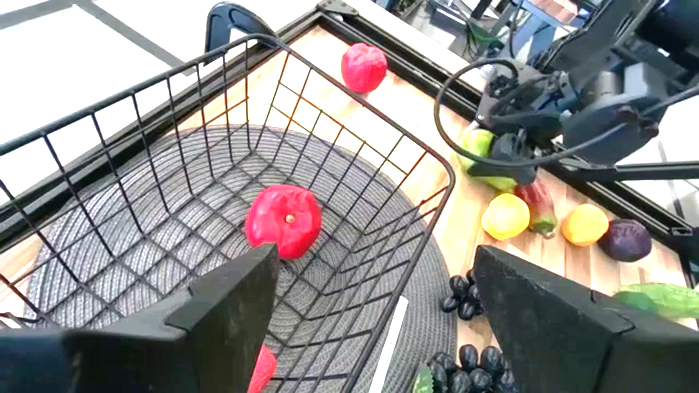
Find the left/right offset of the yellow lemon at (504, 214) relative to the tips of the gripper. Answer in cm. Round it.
Right 18 cm
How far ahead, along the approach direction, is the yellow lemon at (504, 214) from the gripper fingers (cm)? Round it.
31 cm
